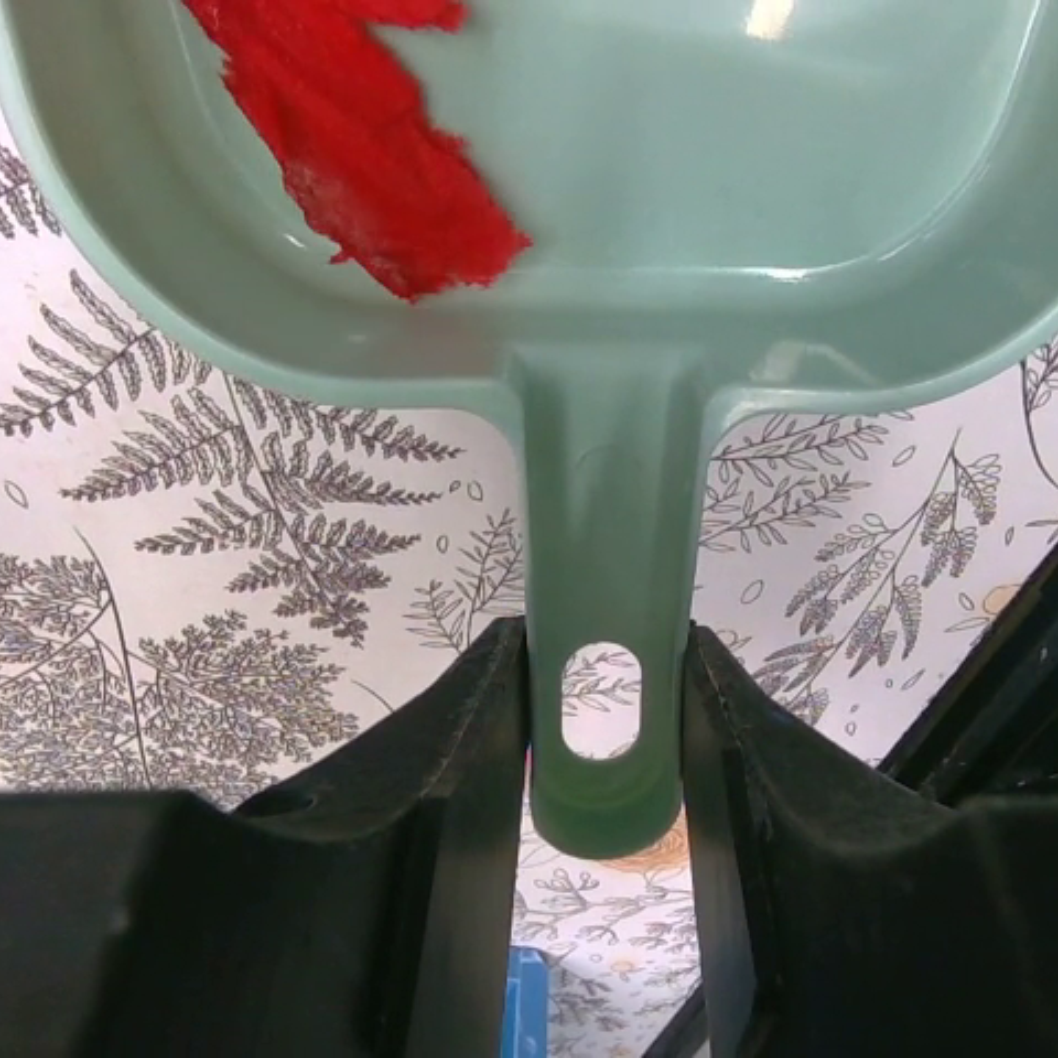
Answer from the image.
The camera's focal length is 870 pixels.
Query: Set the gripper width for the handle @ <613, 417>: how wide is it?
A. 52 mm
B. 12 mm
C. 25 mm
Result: C.
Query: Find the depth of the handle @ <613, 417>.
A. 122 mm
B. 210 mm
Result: A.
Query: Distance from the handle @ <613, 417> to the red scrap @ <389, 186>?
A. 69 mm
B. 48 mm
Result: B.
